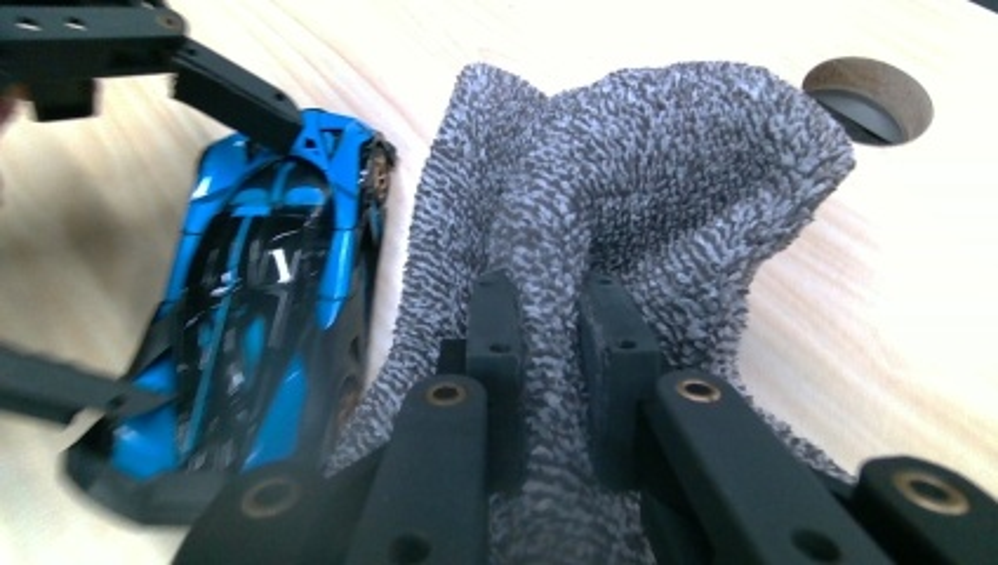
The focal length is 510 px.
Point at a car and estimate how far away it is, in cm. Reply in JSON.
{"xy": [255, 342], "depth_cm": 14.6}
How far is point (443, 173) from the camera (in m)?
0.096
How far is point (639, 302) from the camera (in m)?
0.086
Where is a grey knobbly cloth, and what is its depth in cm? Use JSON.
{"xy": [650, 177], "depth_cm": 8.5}
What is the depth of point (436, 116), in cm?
22.0
